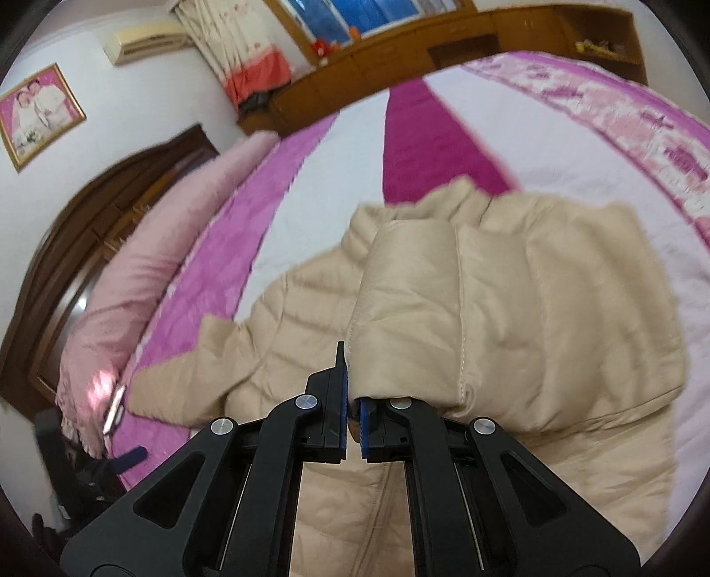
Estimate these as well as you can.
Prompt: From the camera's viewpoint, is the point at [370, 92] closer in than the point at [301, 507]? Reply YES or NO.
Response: NO

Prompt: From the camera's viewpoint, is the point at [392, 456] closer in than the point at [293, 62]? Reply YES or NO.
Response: YES

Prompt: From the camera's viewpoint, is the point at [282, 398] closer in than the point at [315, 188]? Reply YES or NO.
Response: YES

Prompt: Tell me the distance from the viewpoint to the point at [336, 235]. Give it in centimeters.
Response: 41.1

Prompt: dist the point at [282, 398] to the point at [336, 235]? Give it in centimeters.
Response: 25.4

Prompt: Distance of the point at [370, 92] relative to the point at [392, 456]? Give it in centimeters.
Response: 217.6

